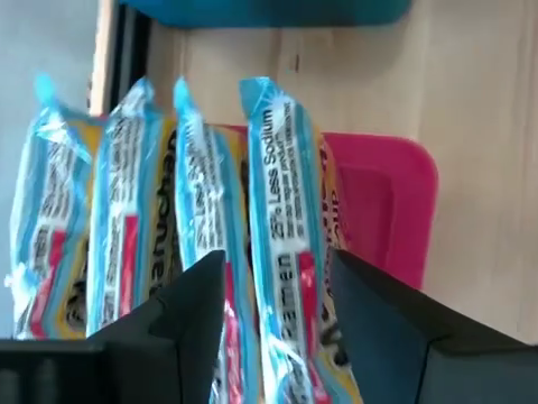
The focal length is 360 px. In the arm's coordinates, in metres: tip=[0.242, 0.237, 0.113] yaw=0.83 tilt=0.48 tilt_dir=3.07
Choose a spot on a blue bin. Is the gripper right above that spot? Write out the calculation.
Blue bin: pixel (274, 17)
Spot straight below the gripper: (284, 268)
Gap right in the image ≈ -0.029 m
Gap up in the image ≈ 0.136 m
Image right, in the arm's axes = (cos(yaw), sin(yaw)) = (cos(0.83), sin(0.83)) = (0.675, 0.738)
Image up, in the arm's axes = (-sin(yaw), cos(yaw)) = (-0.738, 0.675)
Move = gap right * image right + gap up * image up = -0.029 * (0.675, 0.738) + 0.136 * (-0.738, 0.675) = (-0.120, 0.070) m
Goal = tip + move = (0.242, 0.237) + (-0.120, 0.070) = (0.122, 0.307) m
Distance to move = sqrt((-0.120)^2 + 0.070^2) = 0.139 m
Lined up (within 0.02 m)? 0.139 >= 0.02, so no
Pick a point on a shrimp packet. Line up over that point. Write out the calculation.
Shrimp packet: pixel (131, 213)
Spot straight below the gripper: (284, 268)
Gap right in the image ≈ -0.057 m
Gap up in the image ≈ 0.017 m
Image right, in the arm's axes = (cos(yaw), sin(yaw)) = (cos(0.83), sin(0.83)) = (0.675, 0.738)
Image up, in the arm's axes = (-sin(yaw), cos(yaw)) = (-0.738, 0.675)
Move = gap right * image right + gap up * image up = -0.057 * (0.675, 0.738) + 0.017 * (-0.738, 0.675) = (-0.051, -0.031) m
Goal = tip + move = (0.242, 0.237) + (-0.051, -0.031) = (0.191, 0.206) m
Distance to move = sqrt((-0.051)^2 + (-0.031)^2) = 0.060 m
Lined up to begin with (within 0.02 m)? 0.060 >= 0.02, so no
